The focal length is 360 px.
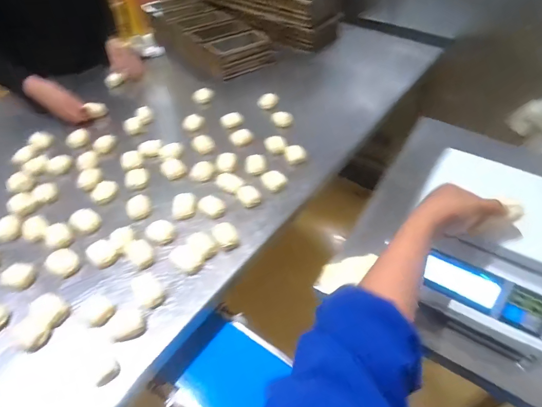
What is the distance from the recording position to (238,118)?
1.06 metres

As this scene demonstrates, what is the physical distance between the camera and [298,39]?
1.41m

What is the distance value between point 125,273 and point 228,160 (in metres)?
0.37

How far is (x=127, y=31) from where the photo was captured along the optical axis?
2541 millimetres

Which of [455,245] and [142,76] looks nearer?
[455,245]

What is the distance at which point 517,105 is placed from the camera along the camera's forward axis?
51.32 inches

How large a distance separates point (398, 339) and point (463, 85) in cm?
146.3

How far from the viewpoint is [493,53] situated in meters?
1.33

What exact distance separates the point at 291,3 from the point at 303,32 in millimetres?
107

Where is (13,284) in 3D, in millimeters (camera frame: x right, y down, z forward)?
(-479, 151, 667)

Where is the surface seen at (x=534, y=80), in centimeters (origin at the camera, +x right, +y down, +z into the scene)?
(88.7, -41.3, 122.7)

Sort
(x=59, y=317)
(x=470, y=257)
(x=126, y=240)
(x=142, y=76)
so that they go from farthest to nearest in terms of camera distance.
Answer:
(x=142, y=76)
(x=126, y=240)
(x=59, y=317)
(x=470, y=257)

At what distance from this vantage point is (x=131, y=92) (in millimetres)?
1262

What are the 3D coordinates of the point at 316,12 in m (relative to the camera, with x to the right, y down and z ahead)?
(0.165, -0.700, 1.326)

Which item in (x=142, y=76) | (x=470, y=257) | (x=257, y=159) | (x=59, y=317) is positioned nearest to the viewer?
(x=470, y=257)

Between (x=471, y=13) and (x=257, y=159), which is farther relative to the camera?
(x=471, y=13)

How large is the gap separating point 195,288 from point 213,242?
0.10 m

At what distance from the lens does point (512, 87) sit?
1.30m

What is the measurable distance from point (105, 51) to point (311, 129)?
0.84m

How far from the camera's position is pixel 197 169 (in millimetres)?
908

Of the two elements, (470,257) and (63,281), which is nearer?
(470,257)

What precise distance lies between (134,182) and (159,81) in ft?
2.06

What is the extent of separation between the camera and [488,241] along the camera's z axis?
1.720 ft
